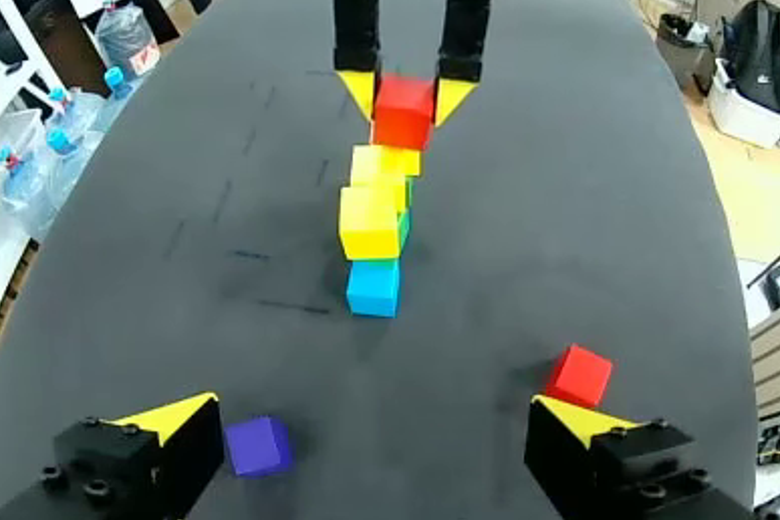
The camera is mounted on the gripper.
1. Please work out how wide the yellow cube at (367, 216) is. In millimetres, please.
30 mm
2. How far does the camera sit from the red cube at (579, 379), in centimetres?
22.3 cm
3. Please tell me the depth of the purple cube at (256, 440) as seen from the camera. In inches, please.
8.8 in
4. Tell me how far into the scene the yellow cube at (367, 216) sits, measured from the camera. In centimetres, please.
22.3 cm
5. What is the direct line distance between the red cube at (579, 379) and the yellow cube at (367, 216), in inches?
6.2 in
